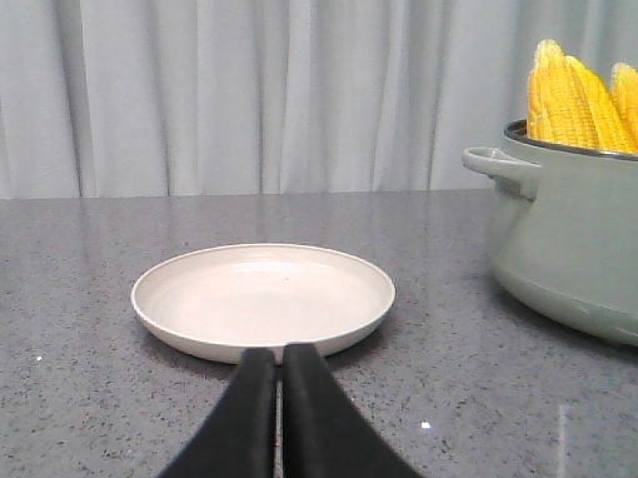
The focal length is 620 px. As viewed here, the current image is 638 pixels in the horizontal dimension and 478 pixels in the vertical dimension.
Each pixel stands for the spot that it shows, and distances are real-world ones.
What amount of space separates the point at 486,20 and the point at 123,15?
46.5cm

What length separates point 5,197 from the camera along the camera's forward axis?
822 millimetres

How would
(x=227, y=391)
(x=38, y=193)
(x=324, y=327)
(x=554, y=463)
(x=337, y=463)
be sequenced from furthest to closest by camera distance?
(x=38, y=193) > (x=324, y=327) > (x=554, y=463) > (x=227, y=391) > (x=337, y=463)

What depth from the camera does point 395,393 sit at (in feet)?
1.240

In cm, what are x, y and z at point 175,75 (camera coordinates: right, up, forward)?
(-19.0, 21.7, 81.5)

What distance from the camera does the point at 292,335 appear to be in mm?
431

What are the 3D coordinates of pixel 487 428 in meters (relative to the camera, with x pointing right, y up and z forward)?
(0.090, -0.103, 0.348)

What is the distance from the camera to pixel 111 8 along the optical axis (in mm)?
761

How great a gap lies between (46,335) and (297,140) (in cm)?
48.5

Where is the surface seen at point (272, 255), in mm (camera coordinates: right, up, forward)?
(-42, -15, 551)

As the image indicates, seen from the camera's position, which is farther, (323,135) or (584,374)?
(323,135)

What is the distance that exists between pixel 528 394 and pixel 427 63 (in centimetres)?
57.3

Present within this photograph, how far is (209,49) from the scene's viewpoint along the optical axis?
31.08 inches

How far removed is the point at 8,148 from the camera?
2.608ft

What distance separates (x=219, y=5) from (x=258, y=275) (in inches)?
16.35

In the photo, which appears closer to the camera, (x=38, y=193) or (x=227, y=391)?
(x=227, y=391)

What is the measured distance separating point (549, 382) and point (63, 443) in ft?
0.934

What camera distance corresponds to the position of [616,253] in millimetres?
400

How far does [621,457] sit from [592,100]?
1.023 feet

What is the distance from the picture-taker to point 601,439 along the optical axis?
0.342 m

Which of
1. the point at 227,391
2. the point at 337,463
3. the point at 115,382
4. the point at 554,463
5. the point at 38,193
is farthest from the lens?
the point at 38,193

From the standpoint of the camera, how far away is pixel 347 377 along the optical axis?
0.393 m

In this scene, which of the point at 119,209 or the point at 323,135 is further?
the point at 323,135
